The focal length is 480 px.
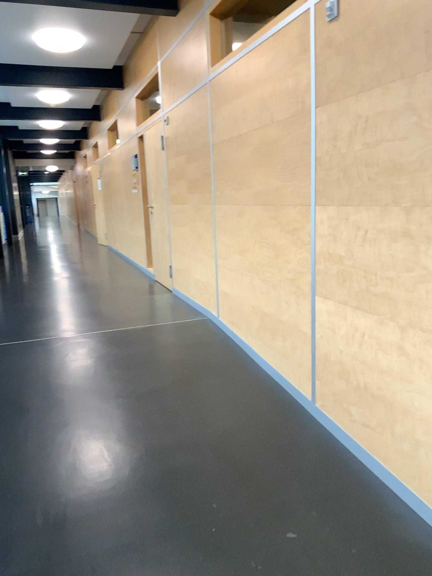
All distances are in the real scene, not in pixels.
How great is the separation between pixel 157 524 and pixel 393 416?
1.11 meters

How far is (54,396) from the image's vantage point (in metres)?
3.05

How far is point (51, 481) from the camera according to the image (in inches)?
88.0

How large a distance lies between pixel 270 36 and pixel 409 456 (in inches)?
93.4

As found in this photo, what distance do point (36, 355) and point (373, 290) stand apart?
2.64 m

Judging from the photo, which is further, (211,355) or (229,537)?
(211,355)

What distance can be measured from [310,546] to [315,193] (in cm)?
166

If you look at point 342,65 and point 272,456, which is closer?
point 342,65

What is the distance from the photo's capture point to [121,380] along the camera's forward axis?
327 cm

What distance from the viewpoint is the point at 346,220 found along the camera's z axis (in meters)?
2.32

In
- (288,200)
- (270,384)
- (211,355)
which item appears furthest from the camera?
(211,355)

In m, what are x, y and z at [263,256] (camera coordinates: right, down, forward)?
(0.33, -0.17, 3.23)

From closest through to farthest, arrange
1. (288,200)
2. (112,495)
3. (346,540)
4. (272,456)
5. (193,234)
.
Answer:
(346,540) → (112,495) → (272,456) → (288,200) → (193,234)

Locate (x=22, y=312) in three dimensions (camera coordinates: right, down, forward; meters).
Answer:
(-1.87, 0.30, 4.65)

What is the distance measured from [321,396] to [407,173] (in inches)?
54.3

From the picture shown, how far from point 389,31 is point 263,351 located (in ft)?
6.87

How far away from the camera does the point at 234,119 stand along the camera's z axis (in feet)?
11.5

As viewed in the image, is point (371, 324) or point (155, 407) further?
point (155, 407)

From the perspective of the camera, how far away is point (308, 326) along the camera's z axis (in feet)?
8.85

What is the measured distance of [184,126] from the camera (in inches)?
181

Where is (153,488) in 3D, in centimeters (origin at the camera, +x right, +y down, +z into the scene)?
(-28, 95, 219)

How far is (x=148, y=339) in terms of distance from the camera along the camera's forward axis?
4.02 meters

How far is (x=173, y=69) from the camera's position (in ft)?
14.7
